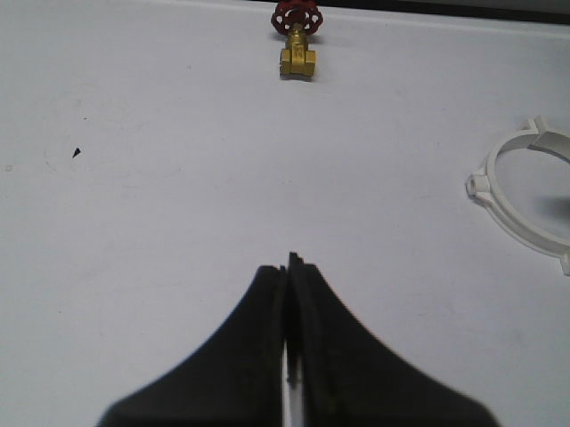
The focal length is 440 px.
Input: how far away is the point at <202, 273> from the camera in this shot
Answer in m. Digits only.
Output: 0.322
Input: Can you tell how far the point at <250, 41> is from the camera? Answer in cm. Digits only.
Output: 47.0
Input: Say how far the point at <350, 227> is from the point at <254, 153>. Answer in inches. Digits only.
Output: 4.2
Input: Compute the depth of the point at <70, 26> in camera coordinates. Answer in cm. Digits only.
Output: 45.5
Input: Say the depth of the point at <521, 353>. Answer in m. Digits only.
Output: 0.312
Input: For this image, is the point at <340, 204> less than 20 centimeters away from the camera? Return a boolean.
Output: False
